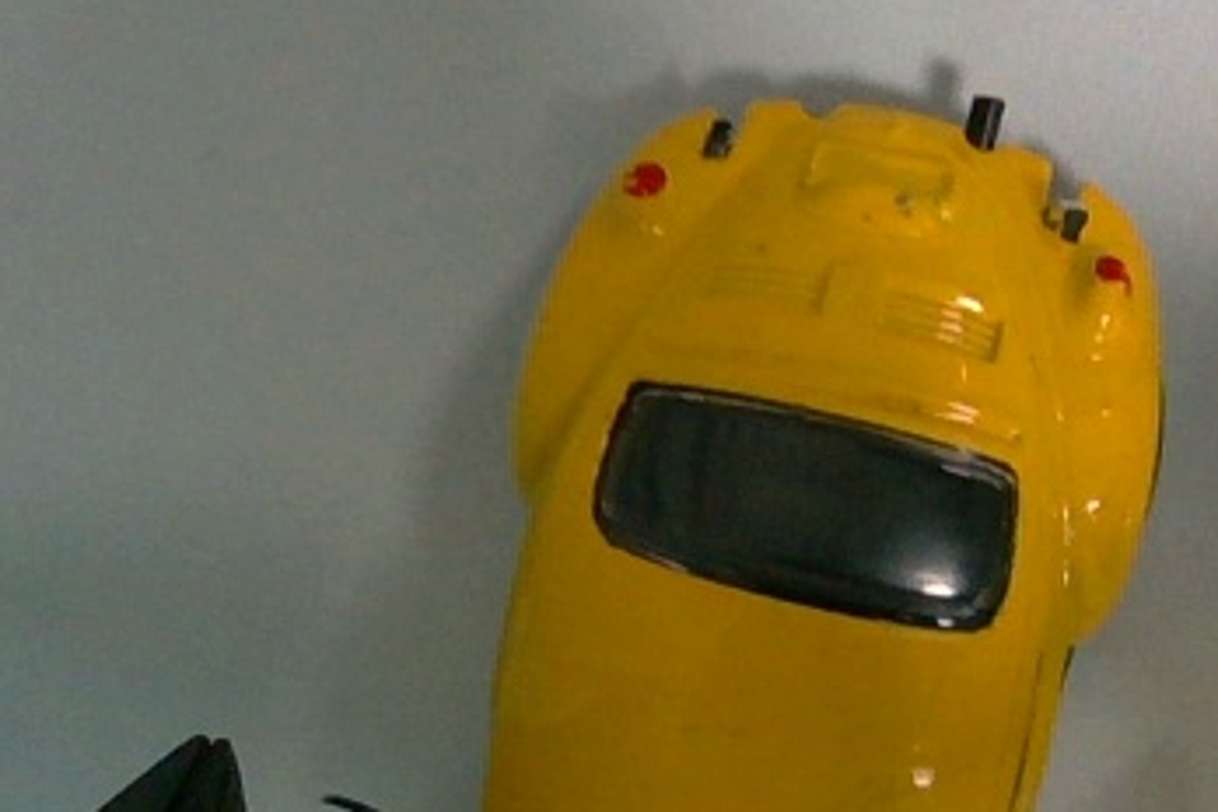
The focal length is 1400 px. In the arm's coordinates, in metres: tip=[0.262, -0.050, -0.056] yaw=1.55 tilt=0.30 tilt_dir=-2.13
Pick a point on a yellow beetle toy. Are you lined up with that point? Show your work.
Yellow beetle toy: pixel (803, 715)
Going straight down, the gripper lands at: (779, 748)
Gap right in the image ≈ 0.003 m
Gap up in the image ≈ 0.011 m
Image right, in the arm's axes = (cos(yaw), sin(yaw)) = (cos(1.55), sin(1.55)) = (0.021, 1.000)
Image up, in the arm's axes = (-sin(yaw), cos(yaw)) = (-1.000, 0.021)
Move = gap right × image right + gap up × image up = 0.003 × (0.021, 1.000) + 0.011 × (-1.000, 0.021) = (-0.011, 0.003) m
Target = tip + move = (0.262, -0.050) + (-0.011, 0.003) = (0.251, -0.047) m
Distance to move = √((-0.011)² + 0.003²) = 0.011 m
Lined up (within 0.02 m)? 0.011 < 0.02, so yes
